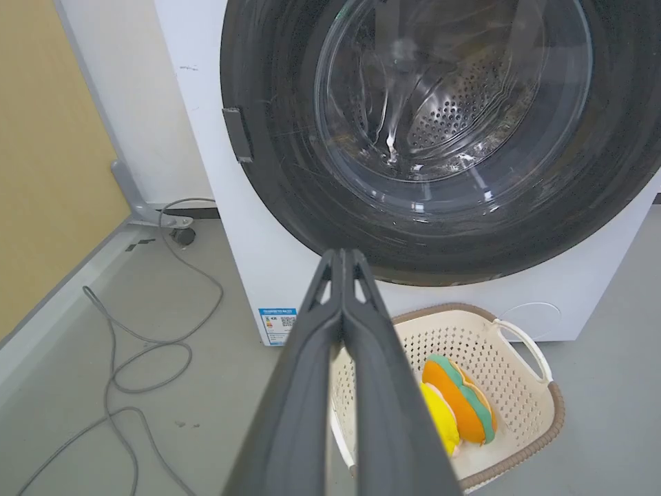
The point at (212, 244) is how far from the camera? -> 1072 mm
the depth at the point at (97, 364)? -> 754 mm
How much further from the camera does the point at (222, 266) appear to be than the point at (211, 142)? -> 551 mm
